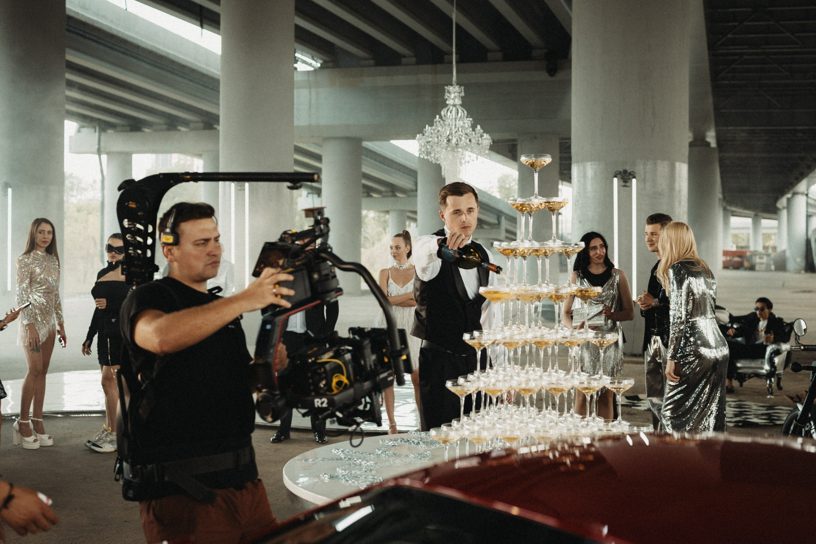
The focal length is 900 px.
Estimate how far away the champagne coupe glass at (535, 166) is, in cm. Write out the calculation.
Edges: (534, 153), (534, 203)
Actual span ≈ 17.1 cm
Apparent span = 203 - 153 = 50 px
Depth = focal length * actual span / apparent span = 900 * 17.1 / 50 = 307.8 cm
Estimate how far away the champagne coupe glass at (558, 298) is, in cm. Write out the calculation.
Edges: (570, 286), (554, 327)
Actual span ≈ 15.7 cm
Apparent span = sqrt((570 - 554)^2 + (327 - 286)^2) = 44 px
Depth = focal length * actual span / apparent span = 900 * 15.7 / 44 = 321.1 cm
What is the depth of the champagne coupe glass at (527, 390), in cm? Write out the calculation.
Edges: (540, 379), (525, 411)
Actual span ≈ 11.6 cm
Apparent span = sqrt((540 - 525)^2 + (411 - 379)^2) = 35 px
Depth = focal length * actual span / apparent span = 900 * 11.6 / 35 = 298.3 cm
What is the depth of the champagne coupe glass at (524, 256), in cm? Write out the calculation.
Edges: (528, 245), (521, 283)
Actual span ≈ 13.9 cm
Apparent span = sqrt((528 - 521)^2 + (283 - 245)^2) = 39 px
Depth = focal length * actual span / apparent span = 900 * 13.9 / 39 = 320.8 cm
